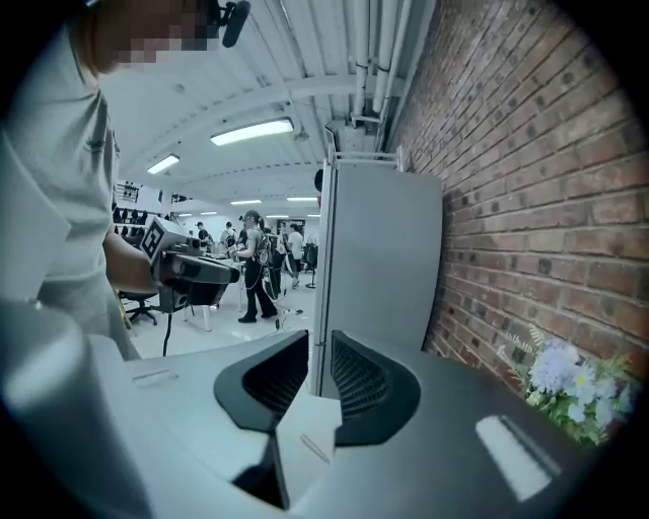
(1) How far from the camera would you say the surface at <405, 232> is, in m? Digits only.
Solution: 0.60
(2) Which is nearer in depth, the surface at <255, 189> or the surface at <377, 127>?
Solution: surface at <377, 127>
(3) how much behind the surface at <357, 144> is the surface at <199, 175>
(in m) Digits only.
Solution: 1.50
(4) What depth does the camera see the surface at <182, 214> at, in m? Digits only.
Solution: 3.82
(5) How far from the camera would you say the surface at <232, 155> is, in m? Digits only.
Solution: 2.63
